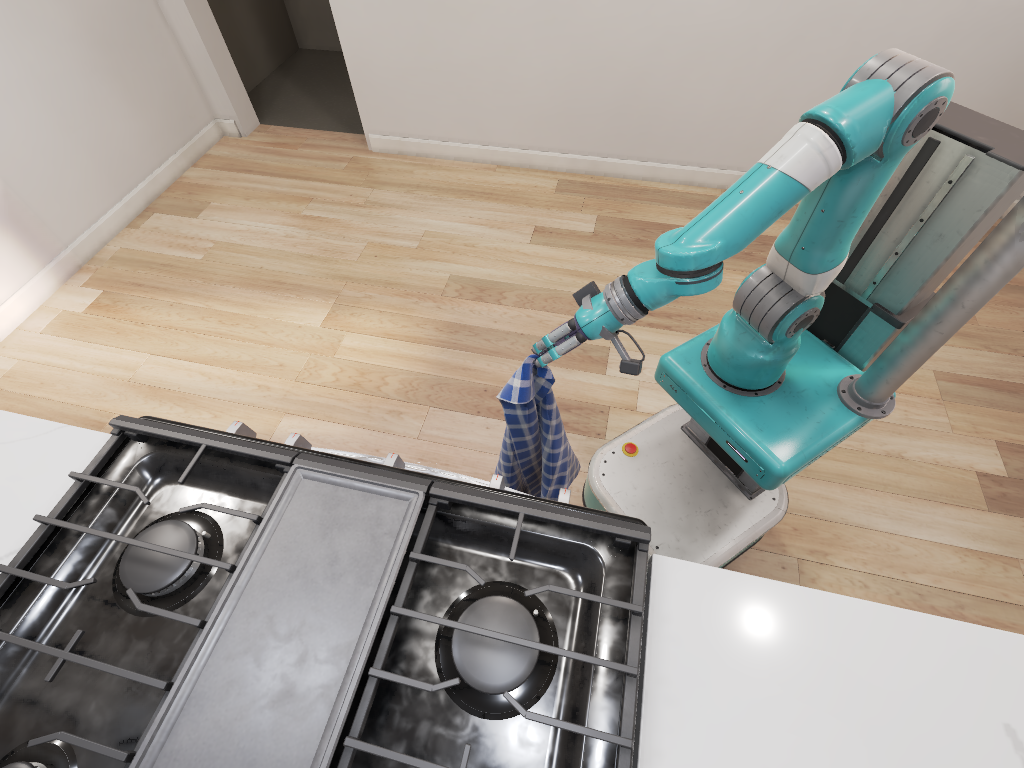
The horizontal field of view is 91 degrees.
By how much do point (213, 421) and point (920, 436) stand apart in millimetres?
2509

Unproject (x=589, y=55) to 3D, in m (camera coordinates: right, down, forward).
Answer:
(0.351, -1.486, 2.260)

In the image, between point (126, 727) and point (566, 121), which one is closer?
point (126, 727)

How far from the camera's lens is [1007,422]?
1.75m

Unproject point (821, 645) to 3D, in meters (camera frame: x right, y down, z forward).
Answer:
(0.342, 0.289, 0.552)

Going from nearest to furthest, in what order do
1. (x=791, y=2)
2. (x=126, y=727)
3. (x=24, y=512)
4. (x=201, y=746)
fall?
(x=201, y=746) → (x=126, y=727) → (x=24, y=512) → (x=791, y=2)

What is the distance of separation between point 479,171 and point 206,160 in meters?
1.60

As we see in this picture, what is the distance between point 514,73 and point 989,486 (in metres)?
2.50

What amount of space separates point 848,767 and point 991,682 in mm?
191

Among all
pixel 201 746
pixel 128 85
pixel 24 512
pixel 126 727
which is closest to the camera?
pixel 201 746

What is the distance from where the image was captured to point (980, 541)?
151.1cm

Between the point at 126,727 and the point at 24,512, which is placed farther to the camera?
the point at 24,512

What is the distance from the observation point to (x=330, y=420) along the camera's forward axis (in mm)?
1825

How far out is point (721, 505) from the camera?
1.34m

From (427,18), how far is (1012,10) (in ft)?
7.51

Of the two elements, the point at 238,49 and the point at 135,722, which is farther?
the point at 238,49

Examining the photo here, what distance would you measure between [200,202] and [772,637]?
10.215 ft

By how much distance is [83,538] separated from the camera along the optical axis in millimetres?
641

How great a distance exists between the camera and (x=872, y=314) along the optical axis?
33.05 inches

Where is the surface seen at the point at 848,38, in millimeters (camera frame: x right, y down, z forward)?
(1347, -1384, 2001)

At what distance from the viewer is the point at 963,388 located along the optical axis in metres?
1.83

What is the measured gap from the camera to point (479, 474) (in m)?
1.68

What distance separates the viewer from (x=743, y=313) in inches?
31.25
